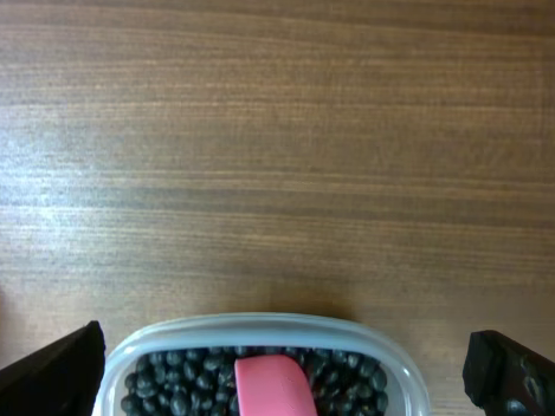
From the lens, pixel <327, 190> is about 24 cm away.
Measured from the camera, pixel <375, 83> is 24 cm away.
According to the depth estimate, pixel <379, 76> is 24 cm from the camera.
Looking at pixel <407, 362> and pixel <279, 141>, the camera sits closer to pixel <407, 362>.
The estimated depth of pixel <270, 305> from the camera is 25 cm.
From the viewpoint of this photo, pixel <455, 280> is 24 cm away.
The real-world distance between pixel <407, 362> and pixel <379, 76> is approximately 17 cm.
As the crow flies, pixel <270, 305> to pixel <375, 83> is 16 cm.
